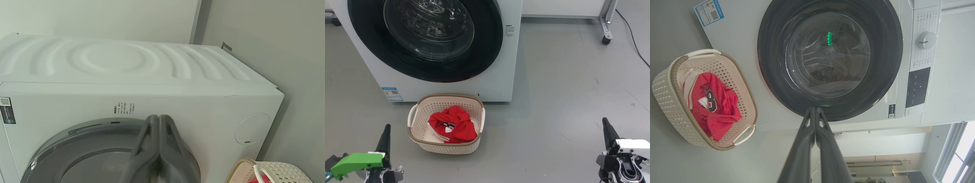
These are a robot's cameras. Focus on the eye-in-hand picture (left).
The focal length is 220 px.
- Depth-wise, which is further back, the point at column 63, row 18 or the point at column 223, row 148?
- Farther: the point at column 63, row 18
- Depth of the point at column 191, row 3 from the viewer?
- Somewhere near 105.5 centimetres.
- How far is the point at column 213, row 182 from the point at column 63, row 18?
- That's roughly 87.4 centimetres.
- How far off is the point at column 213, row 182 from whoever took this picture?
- Somewhere near 63.0 centimetres.
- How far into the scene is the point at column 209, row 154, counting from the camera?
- About 57.1 centimetres.
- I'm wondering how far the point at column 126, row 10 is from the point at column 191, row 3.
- It comes to 28.5 centimetres.
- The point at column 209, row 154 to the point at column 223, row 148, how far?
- approx 3.9 centimetres
